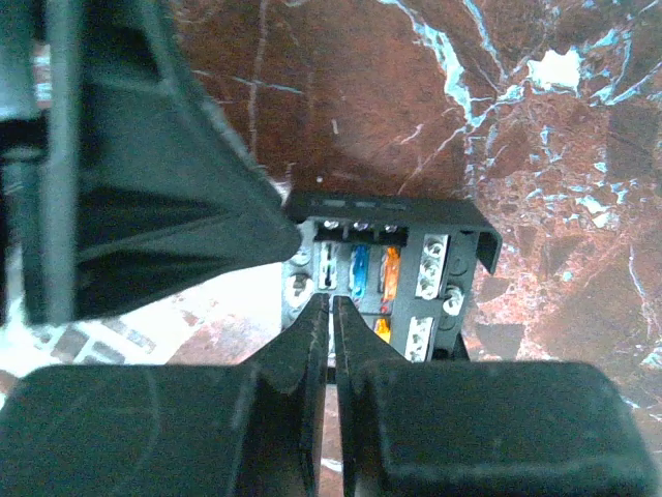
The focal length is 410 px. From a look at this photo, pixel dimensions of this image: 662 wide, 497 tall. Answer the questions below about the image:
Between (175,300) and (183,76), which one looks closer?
(183,76)

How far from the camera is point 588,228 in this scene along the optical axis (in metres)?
0.182

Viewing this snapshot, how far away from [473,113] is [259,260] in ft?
0.337

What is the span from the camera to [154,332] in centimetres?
19.1

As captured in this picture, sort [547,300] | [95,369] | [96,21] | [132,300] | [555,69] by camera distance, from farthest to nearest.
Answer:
1. [547,300]
2. [555,69]
3. [132,300]
4. [96,21]
5. [95,369]

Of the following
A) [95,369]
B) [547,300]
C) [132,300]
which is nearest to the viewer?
[95,369]

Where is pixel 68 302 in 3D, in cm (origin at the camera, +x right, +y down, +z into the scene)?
(-6.0, 1.2, 9.1)

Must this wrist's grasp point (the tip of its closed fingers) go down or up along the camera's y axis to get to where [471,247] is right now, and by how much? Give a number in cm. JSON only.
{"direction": "up", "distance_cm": 2.0}

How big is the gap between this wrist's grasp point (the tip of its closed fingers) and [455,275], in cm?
6.4

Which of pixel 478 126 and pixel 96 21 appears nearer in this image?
pixel 96 21

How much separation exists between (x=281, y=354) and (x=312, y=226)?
8.1cm

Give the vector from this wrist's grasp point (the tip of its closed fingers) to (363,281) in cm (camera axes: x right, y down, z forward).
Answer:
(1.8, -0.6, 1.9)

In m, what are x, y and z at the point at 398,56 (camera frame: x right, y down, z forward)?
(0.025, -0.074, 0.154)

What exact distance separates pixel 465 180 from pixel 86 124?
14.3cm

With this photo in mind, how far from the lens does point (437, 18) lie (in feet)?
0.485

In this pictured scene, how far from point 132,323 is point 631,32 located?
0.237 meters

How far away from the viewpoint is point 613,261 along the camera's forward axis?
0.619 feet

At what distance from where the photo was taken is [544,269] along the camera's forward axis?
19.2cm

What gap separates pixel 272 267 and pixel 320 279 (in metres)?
0.037

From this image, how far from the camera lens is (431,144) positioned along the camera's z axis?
0.168 metres

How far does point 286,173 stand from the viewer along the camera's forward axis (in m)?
0.177

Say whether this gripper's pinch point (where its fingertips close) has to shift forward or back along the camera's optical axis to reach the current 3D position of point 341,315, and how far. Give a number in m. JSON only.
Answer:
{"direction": "back", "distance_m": 0.032}

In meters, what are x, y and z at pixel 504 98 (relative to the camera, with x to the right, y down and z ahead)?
(0.067, -0.060, 0.159)

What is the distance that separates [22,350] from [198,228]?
0.155 m

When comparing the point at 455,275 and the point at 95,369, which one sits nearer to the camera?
the point at 95,369

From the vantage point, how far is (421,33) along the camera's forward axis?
0.493 feet

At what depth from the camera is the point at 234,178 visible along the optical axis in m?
0.106
